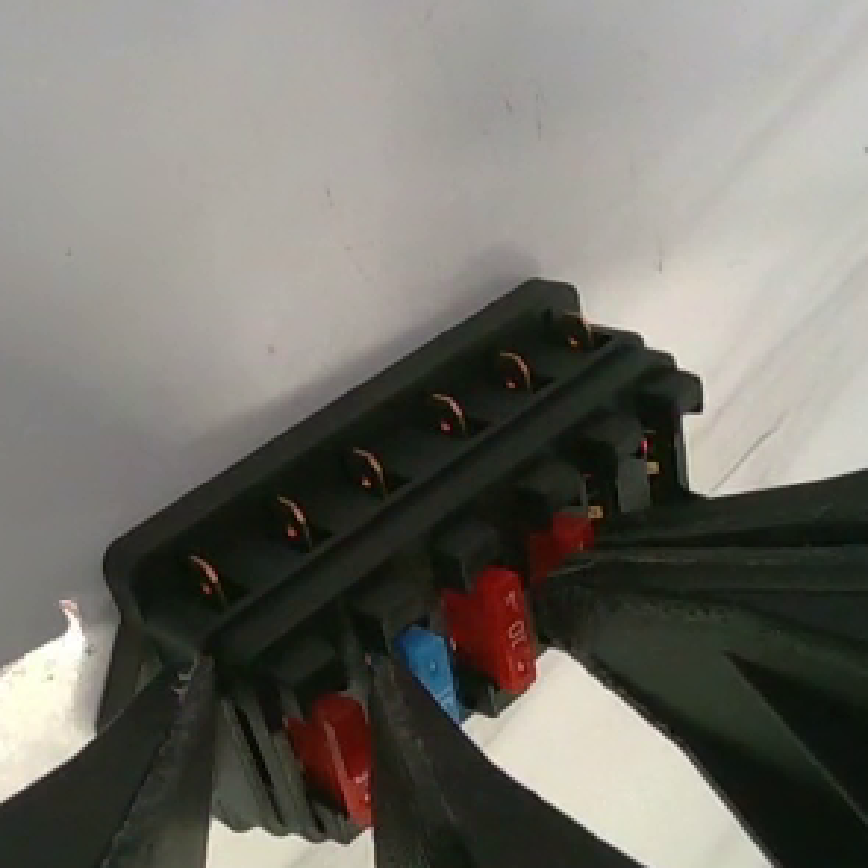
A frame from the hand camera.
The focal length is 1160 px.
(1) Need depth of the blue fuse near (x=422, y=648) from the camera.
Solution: 15.1 centimetres
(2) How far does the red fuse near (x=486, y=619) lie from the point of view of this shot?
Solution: 15.4 centimetres
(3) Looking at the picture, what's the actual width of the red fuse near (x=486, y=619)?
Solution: 1.1 centimetres
